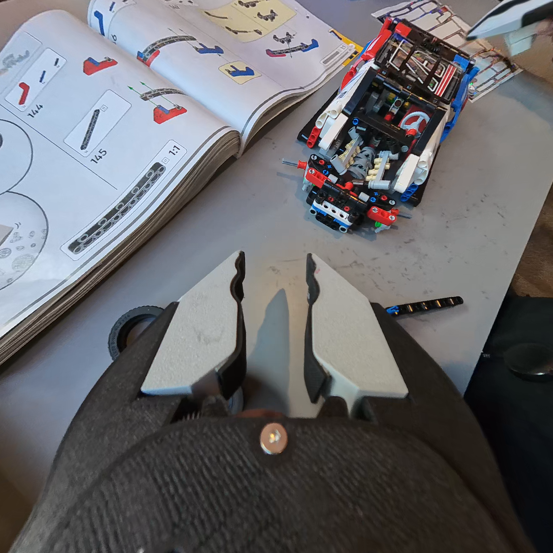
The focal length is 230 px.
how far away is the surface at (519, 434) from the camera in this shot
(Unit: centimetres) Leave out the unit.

17.0

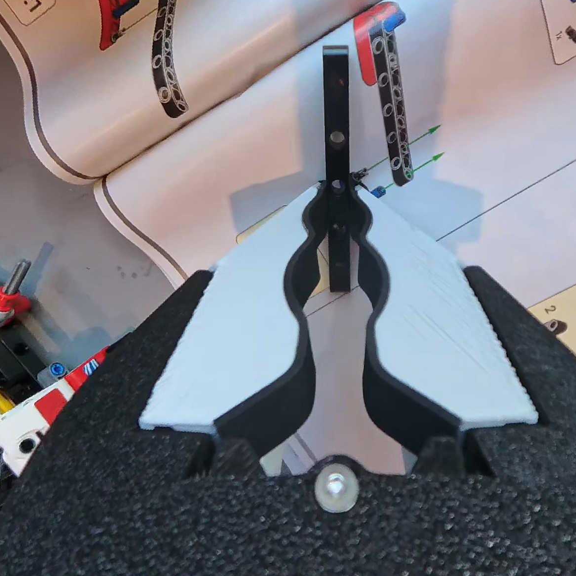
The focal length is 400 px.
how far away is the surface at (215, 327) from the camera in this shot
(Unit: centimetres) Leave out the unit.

8.4

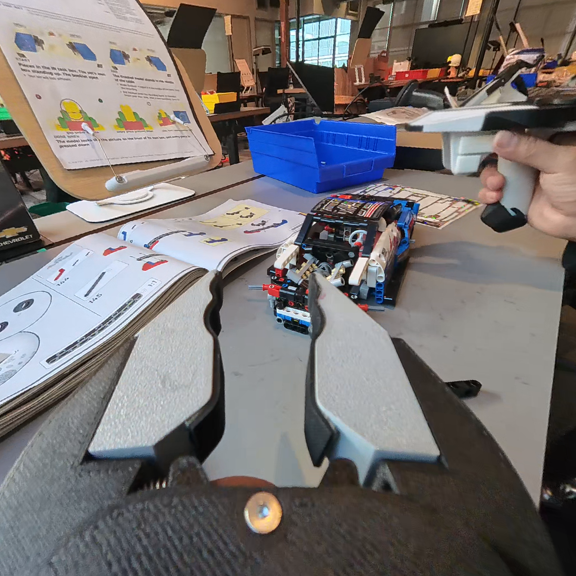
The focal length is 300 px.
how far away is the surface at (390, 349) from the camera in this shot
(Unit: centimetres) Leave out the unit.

9.0

